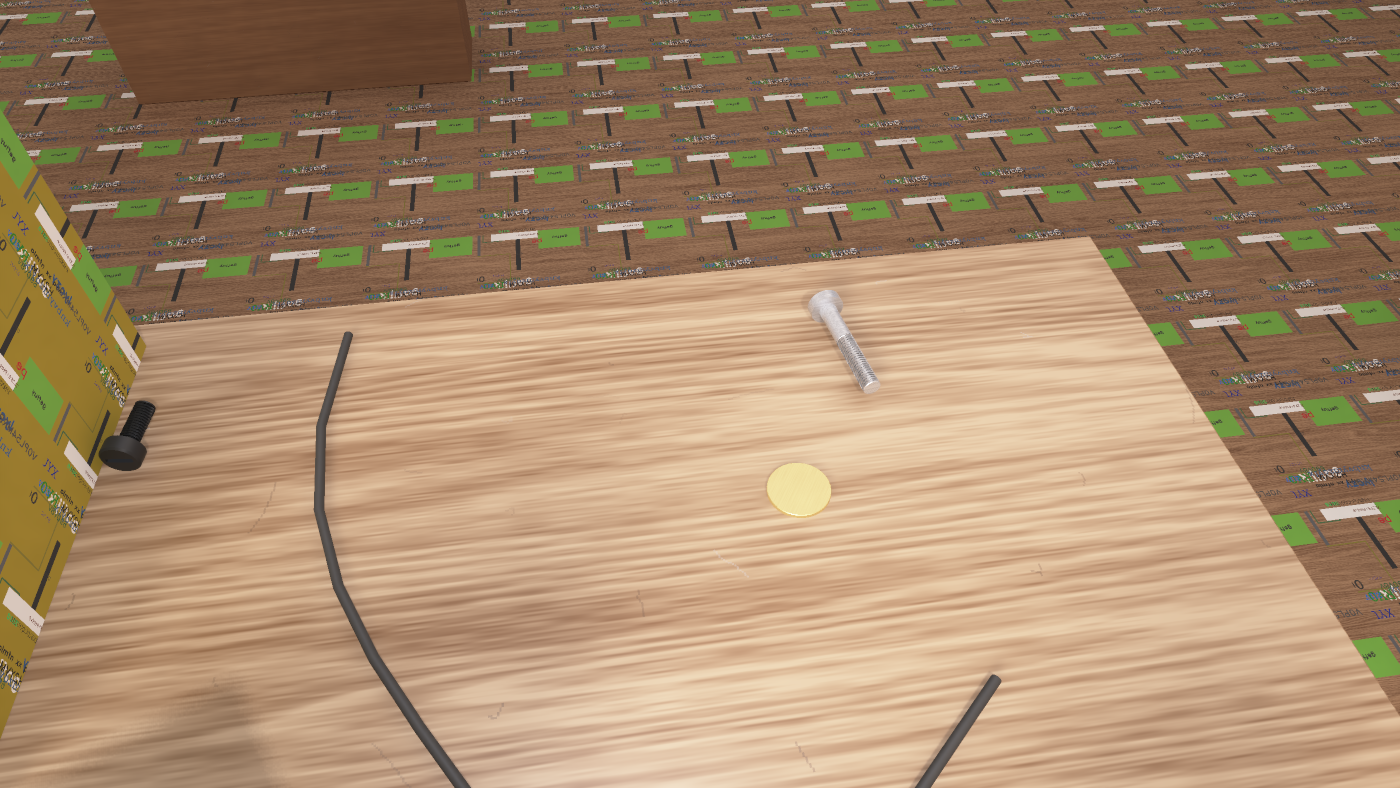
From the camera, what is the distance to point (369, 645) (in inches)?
12.75

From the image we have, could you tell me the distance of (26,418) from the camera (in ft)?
1.09

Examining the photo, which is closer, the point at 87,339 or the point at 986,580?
the point at 986,580

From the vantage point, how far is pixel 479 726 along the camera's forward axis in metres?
0.31

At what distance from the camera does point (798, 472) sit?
0.38 metres

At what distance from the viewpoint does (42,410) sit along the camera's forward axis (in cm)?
34.1

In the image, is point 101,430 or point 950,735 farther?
point 101,430

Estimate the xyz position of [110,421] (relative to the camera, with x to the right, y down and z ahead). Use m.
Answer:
(-0.238, 0.011, 0.385)

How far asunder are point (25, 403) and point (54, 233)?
0.07 m

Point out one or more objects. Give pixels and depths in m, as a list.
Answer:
- coin (798,490): 0.370 m

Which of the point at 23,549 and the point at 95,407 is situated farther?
the point at 95,407

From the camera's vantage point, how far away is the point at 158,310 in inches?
59.79

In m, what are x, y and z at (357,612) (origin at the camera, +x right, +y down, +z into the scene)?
(-0.120, 0.076, 0.334)

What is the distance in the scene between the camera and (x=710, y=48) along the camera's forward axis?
206.7 centimetres

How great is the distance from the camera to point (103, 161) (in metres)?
1.78

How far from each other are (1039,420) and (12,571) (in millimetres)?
382

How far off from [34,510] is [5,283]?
0.08 meters

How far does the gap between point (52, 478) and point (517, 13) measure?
2.03 metres
